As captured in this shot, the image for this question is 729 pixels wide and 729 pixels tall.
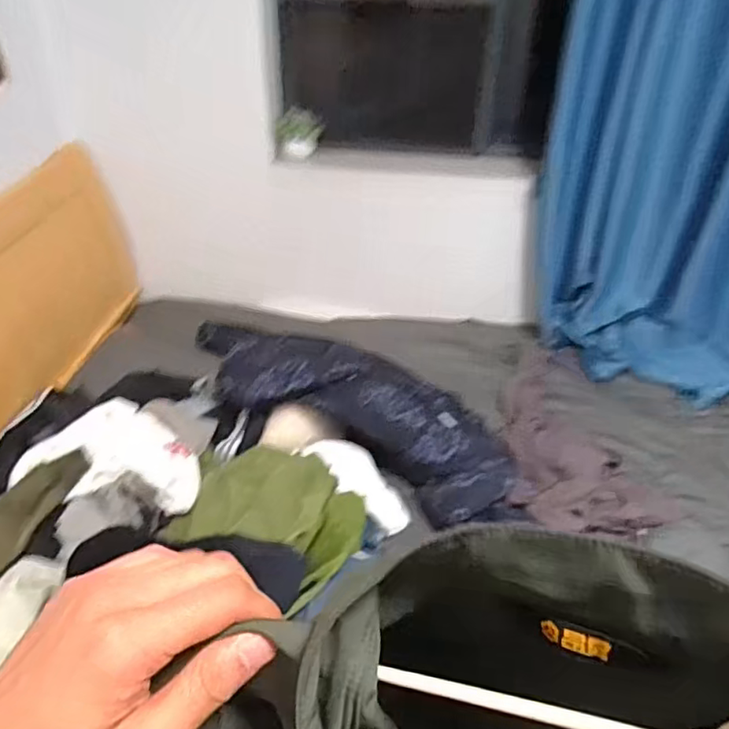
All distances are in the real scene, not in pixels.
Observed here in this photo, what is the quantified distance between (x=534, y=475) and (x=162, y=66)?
163.7cm

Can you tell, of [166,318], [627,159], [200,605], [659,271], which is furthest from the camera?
[166,318]

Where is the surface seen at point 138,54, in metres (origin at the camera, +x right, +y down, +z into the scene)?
(-0.675, -0.928, 1.766)

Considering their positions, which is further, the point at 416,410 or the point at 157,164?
the point at 157,164

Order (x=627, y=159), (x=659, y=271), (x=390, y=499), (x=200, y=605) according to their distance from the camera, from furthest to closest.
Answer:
(x=659, y=271), (x=627, y=159), (x=390, y=499), (x=200, y=605)

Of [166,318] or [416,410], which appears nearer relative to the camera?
[416,410]

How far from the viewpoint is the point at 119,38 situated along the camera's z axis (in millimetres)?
1703

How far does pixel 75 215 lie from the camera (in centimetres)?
157.1

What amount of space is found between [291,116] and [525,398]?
1076 millimetres

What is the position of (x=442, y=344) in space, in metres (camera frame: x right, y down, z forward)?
(0.267, -0.069, 2.028)

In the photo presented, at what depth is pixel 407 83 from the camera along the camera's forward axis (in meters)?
1.882

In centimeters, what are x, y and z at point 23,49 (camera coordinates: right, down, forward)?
(-85.3, -78.8, 147.5)

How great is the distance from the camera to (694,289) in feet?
5.780

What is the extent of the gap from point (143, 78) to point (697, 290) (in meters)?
1.792

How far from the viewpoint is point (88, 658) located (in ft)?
0.715

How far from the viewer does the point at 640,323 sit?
185.4 cm

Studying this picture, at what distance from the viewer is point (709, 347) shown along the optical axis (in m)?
1.845

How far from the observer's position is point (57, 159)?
1.525 meters

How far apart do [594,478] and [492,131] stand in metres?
1.115

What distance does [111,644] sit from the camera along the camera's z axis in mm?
219

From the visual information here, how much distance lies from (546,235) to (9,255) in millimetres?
1422

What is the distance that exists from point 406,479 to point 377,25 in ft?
4.479

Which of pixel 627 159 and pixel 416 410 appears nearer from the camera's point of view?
pixel 416 410
